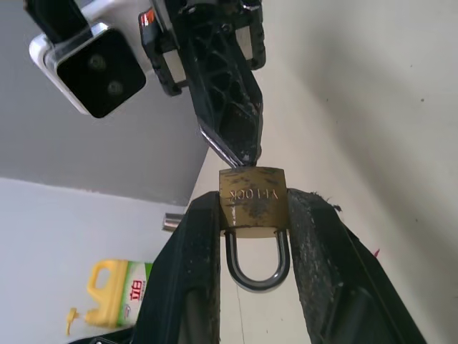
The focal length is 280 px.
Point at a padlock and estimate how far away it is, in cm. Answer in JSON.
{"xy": [253, 193], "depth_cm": 9.5}
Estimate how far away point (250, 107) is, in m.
0.113
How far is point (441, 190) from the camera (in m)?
0.141
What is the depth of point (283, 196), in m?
0.096
